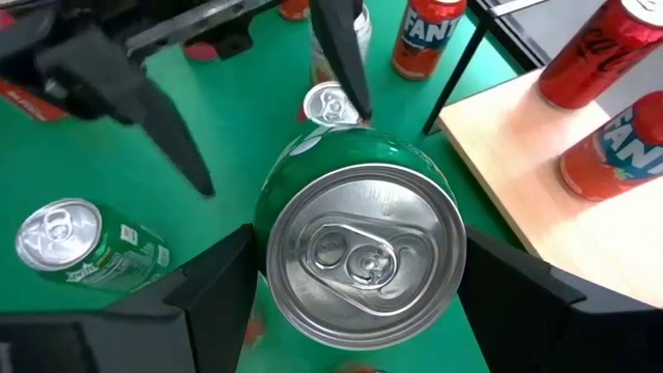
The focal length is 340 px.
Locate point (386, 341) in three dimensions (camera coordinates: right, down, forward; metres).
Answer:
(0.016, 0.043, 0.092)

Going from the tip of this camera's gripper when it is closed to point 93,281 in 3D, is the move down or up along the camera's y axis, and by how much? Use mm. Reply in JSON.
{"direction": "down", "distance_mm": 55}

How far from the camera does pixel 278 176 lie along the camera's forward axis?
97mm

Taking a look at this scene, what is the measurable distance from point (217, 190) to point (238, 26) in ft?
0.812

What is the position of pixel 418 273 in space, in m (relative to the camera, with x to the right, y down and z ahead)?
(0.024, 0.024, 0.090)

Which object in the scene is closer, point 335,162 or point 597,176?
point 335,162

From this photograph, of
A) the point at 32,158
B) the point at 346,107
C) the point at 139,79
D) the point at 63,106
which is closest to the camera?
the point at 139,79

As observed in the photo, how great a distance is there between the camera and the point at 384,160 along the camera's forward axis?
8.6 centimetres

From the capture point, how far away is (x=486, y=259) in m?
0.082

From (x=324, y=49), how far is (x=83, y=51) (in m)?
0.098

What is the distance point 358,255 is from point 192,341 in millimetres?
43

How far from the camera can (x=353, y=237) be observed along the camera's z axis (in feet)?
0.284

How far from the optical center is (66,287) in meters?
0.338

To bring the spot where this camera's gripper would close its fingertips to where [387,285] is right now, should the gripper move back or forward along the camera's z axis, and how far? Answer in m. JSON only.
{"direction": "back", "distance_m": 0.019}

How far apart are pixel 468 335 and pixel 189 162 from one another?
12.99 inches

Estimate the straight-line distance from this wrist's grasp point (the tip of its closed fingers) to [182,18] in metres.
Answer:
0.129

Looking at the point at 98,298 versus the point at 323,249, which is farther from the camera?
the point at 98,298

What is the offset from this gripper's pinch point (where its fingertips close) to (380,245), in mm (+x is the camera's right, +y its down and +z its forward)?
(3, -3, -23)

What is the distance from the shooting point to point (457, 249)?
0.090m

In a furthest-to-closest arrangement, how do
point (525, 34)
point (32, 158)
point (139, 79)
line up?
point (525, 34)
point (32, 158)
point (139, 79)

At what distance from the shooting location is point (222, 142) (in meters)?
0.415

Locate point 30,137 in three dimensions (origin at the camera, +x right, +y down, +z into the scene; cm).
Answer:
(-36.1, -5.7, 40.3)

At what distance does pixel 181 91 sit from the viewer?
1.448ft

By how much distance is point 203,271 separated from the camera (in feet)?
0.232

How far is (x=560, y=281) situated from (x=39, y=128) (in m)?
0.534

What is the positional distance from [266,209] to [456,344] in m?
0.323

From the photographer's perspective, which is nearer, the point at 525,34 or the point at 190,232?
the point at 190,232
